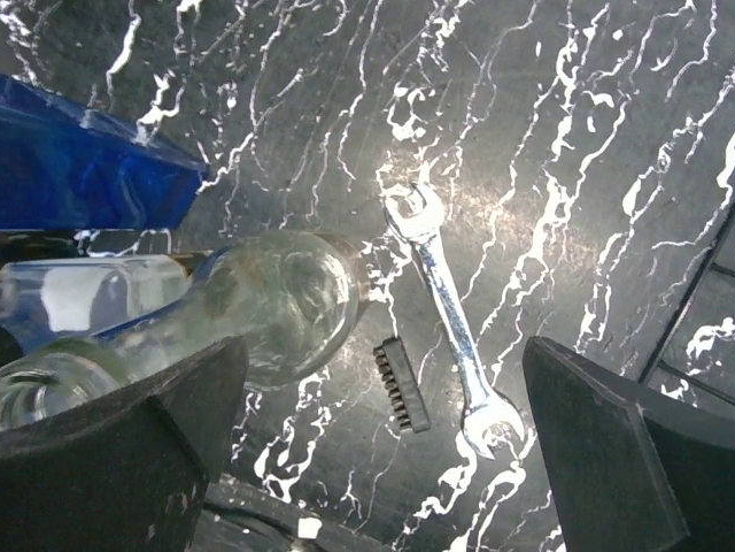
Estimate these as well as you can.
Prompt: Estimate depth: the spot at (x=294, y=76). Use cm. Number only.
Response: 38.7

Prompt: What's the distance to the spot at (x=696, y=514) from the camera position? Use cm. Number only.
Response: 6.4

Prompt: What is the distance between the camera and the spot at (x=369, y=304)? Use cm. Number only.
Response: 39.6

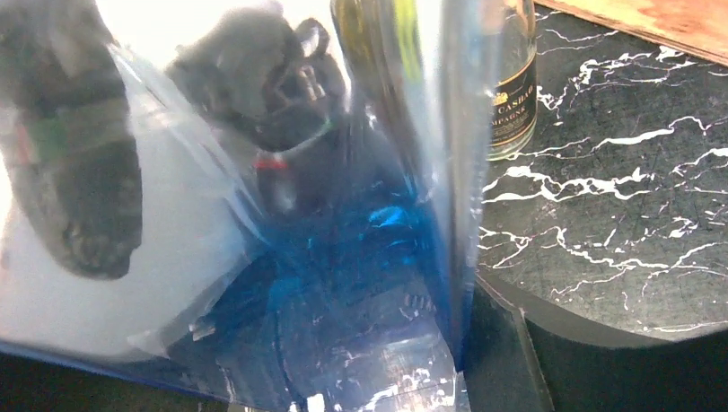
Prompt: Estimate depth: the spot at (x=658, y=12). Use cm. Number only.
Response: 38.2

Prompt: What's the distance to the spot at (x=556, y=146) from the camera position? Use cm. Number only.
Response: 37.1

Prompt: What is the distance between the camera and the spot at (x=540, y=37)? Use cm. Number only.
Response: 43.8

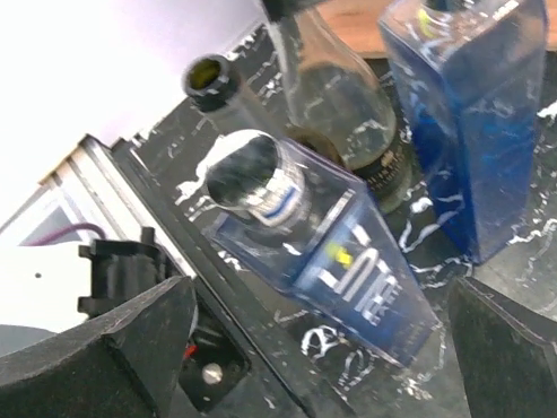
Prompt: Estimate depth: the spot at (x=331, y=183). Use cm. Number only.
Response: 20.4

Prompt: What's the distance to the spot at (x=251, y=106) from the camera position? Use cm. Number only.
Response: 26.0

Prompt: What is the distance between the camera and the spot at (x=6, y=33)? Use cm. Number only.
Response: 56.9

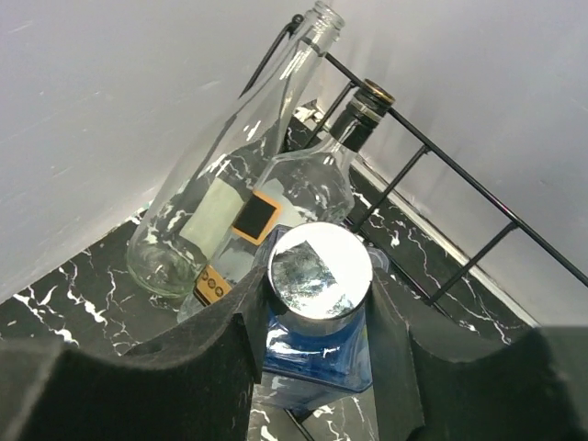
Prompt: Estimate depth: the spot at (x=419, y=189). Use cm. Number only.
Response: 51.2

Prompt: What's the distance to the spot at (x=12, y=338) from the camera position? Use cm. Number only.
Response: 41.5

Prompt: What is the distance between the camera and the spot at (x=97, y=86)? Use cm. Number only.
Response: 35.8

